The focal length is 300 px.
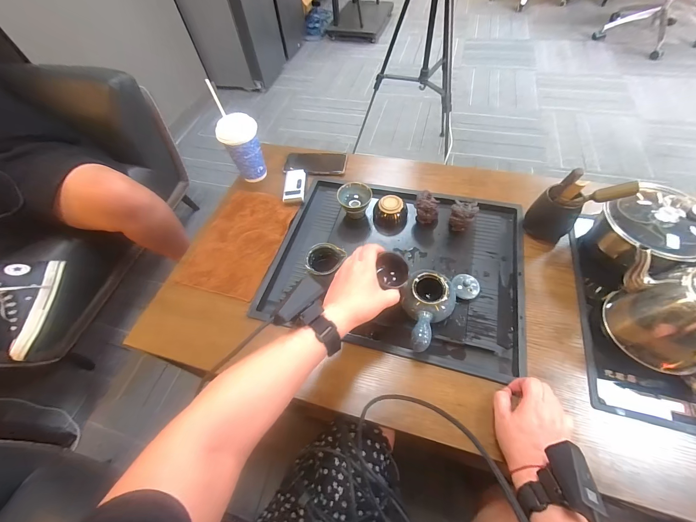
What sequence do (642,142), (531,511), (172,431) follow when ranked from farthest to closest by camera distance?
1. (642,142)
2. (531,511)
3. (172,431)

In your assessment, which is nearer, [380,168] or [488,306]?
[488,306]

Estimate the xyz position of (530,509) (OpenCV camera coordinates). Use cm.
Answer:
(20.3, 27.7, 32.9)

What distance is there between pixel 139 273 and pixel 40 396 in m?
0.463

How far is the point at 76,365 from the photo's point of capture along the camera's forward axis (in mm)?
977

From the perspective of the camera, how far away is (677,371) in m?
0.439

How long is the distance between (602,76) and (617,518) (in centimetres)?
212.3

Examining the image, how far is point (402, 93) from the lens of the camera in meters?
1.750

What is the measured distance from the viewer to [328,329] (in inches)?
14.44

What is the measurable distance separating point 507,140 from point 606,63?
0.916 meters

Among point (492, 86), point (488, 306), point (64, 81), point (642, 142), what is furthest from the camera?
point (492, 86)

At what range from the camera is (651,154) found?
1.311 m

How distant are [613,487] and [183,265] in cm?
79.0

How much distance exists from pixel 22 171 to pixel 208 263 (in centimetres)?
68.8

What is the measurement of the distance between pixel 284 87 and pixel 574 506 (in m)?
2.323

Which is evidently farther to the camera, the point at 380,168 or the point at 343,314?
the point at 380,168

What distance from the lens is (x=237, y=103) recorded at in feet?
5.893

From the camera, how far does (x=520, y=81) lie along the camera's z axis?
178.0cm

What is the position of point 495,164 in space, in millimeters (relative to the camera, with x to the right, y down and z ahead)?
(726, -473, 1454)

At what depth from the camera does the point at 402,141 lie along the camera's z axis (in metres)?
1.580

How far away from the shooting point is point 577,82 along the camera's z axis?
1727 millimetres

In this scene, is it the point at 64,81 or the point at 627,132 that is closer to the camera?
the point at 64,81

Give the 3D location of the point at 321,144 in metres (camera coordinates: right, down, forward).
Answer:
(-0.145, -0.629, 1.597)
